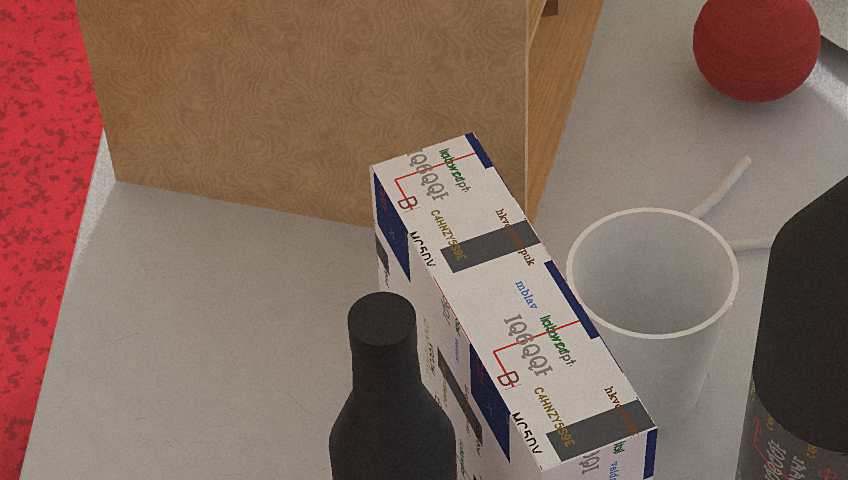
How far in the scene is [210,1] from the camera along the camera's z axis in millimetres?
1061

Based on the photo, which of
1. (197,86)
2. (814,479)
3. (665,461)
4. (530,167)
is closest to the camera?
(814,479)

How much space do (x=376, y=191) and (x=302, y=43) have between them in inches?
4.69

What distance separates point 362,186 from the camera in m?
1.14

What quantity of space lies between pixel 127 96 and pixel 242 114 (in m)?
0.07

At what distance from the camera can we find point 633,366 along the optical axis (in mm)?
1006

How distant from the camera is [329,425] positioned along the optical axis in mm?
1074

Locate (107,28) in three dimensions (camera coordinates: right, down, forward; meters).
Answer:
(-0.183, -0.122, 1.101)

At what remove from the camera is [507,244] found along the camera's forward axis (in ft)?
3.12

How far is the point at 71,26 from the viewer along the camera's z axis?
2270 mm

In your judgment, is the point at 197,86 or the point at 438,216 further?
the point at 197,86

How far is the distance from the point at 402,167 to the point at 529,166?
0.22m

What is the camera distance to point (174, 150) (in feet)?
3.83

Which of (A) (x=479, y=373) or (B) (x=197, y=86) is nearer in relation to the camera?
(A) (x=479, y=373)

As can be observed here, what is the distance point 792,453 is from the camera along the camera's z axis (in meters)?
0.88

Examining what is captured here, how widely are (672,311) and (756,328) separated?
62 millimetres

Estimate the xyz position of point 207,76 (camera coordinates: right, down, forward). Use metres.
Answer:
(-0.126, -0.095, 1.108)
